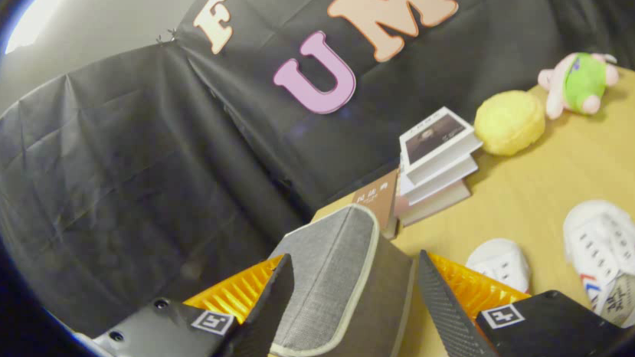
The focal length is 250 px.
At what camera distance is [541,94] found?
475 millimetres

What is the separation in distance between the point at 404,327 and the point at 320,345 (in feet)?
0.590

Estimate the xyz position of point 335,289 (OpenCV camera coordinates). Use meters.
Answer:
(0.015, 0.142, 0.253)

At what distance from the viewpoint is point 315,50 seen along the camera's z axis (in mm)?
889

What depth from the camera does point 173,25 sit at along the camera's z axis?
114.5cm

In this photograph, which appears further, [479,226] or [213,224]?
[213,224]

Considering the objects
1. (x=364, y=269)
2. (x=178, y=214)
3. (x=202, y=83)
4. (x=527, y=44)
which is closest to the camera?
(x=364, y=269)

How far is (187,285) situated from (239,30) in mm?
1250

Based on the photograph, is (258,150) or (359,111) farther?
(258,150)

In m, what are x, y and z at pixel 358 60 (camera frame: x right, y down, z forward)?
(0.140, -0.510, 0.841)

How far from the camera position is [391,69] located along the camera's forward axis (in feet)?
2.641

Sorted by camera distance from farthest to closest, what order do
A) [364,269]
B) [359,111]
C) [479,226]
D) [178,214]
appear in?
[359,111] → [178,214] → [479,226] → [364,269]

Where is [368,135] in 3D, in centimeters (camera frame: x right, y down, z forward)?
(20.8, -20.7, 101.7)

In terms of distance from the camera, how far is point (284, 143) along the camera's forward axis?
1205mm

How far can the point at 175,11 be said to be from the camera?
1.071 m

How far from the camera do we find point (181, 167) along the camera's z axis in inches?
36.87

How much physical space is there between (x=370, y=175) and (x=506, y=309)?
1057 mm

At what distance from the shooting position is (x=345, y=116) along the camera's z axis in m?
1.017

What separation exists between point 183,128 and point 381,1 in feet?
3.334

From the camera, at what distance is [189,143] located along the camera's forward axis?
1.010 meters

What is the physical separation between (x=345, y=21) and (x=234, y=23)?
0.596m

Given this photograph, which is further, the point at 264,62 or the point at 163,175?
the point at 264,62

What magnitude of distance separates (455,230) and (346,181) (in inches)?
31.16
